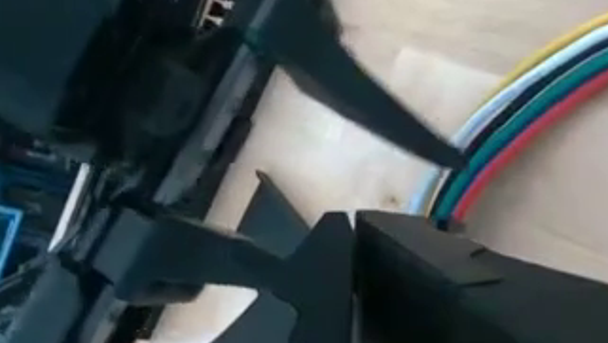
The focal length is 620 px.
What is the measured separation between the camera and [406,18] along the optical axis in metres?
0.33

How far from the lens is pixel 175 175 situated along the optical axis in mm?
202

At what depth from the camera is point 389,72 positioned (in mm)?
332

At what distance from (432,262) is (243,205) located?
35.2cm

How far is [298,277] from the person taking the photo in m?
0.08

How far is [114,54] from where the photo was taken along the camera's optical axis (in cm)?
16.7

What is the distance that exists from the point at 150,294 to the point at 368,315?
0.12 metres

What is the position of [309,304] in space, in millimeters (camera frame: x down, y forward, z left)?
(15, 71, -1)

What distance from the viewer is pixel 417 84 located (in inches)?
12.25

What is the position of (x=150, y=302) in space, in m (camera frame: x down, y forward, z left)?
(0.041, 0.198, 0.049)

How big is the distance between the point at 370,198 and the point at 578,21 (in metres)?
0.13

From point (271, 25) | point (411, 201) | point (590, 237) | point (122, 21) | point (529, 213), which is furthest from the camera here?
point (411, 201)

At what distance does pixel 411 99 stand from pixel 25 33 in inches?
8.10

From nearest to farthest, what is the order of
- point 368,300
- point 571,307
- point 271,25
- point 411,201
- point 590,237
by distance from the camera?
point 571,307, point 368,300, point 271,25, point 590,237, point 411,201

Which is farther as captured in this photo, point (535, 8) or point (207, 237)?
point (535, 8)

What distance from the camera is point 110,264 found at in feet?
0.61

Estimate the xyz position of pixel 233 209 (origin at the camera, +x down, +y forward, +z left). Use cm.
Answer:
(2.6, 43.3, 5.0)

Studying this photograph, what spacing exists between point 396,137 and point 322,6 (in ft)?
0.16

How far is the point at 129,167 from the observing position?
193 mm

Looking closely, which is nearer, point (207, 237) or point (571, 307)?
point (571, 307)

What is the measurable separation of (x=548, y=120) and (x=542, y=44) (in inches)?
1.44

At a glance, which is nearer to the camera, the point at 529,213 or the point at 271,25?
the point at 271,25

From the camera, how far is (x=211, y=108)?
0.20m
